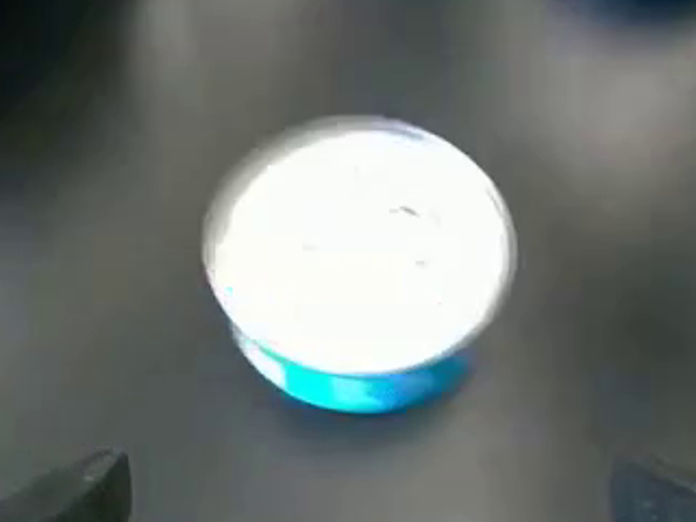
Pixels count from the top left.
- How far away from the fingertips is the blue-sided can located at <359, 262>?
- 9.8cm
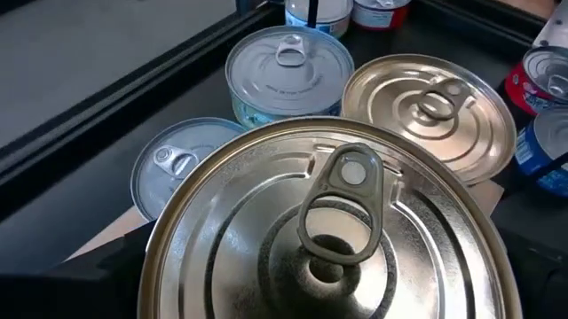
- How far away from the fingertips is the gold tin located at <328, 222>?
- 2.8cm
